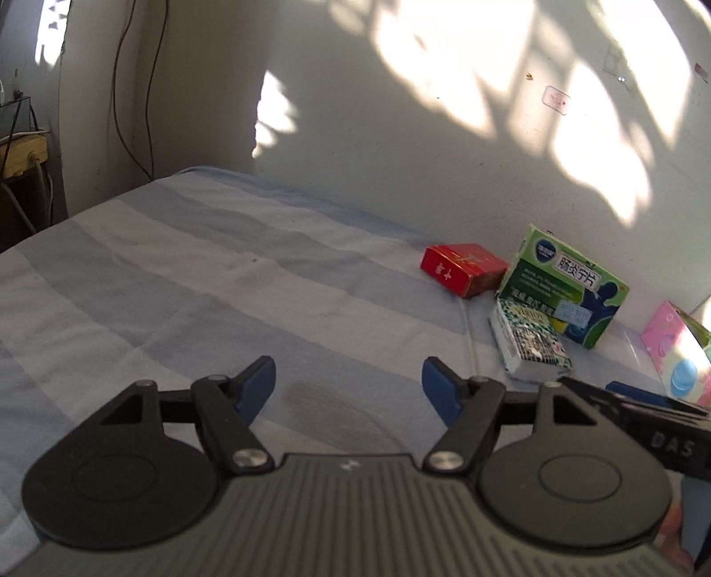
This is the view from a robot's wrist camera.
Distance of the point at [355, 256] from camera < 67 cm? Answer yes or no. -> yes
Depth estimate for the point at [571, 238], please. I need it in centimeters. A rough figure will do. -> 34 cm
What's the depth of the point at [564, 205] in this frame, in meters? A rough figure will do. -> 0.33 m
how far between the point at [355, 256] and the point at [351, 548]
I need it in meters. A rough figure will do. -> 0.27 m
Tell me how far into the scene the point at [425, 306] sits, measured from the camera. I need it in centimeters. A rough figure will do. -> 26 cm
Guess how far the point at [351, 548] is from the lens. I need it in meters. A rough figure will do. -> 0.04 m
